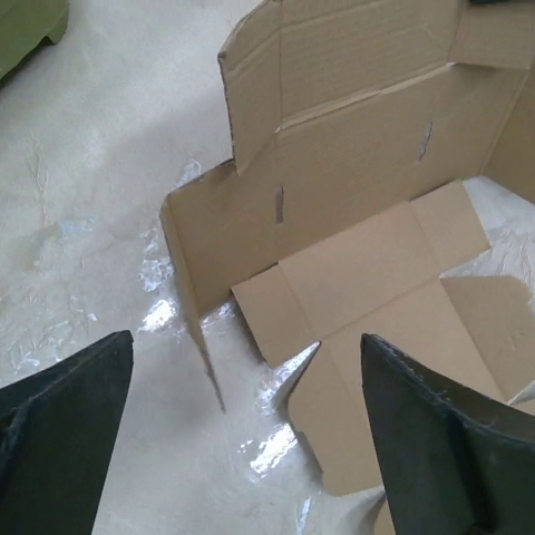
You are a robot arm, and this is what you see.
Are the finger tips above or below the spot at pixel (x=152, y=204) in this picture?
below
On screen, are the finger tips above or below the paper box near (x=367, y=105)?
below
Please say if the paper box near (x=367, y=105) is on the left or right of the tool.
right
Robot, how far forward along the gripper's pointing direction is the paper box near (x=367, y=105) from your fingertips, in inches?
5.1in
